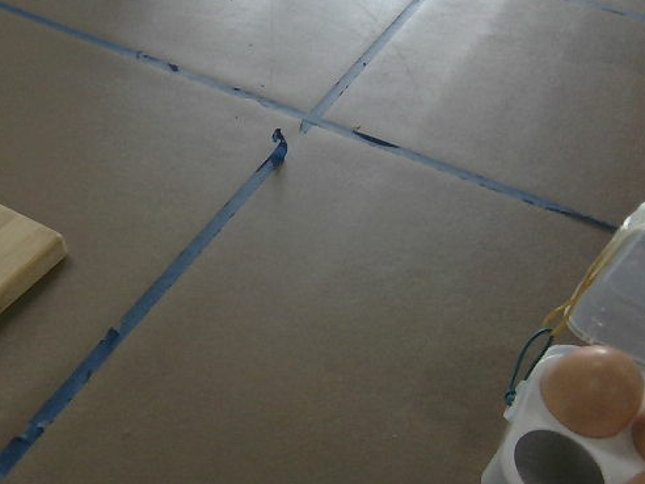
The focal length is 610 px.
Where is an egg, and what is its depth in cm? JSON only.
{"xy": [593, 386], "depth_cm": 27.8}
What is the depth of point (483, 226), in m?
0.431
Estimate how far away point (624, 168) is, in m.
0.487
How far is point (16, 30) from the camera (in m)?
0.566
